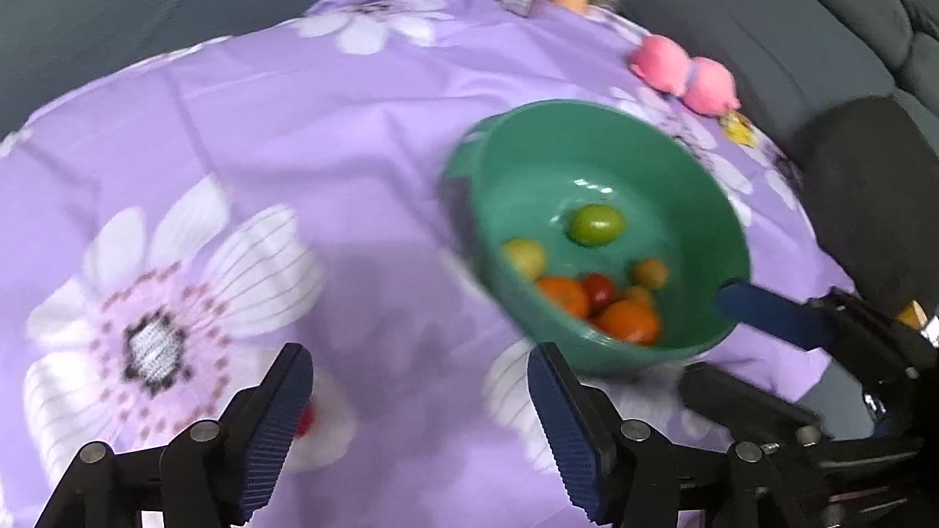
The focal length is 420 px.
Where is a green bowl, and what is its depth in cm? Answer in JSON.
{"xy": [594, 114], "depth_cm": 29.3}
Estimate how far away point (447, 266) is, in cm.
24.6
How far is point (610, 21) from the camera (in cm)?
63.6
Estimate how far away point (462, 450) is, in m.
0.200
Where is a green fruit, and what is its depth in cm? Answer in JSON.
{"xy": [594, 224], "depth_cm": 28.8}
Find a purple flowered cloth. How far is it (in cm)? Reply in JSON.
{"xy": [292, 129], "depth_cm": 33.6}
